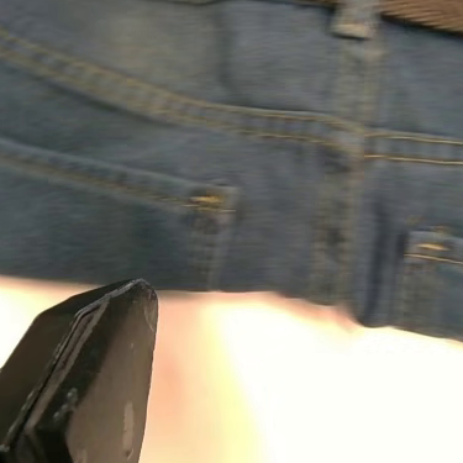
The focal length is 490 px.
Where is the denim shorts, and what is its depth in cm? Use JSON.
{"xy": [177, 133], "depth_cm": 17.1}
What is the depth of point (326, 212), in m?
0.169
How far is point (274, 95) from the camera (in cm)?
16.8
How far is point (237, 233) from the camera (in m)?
0.170
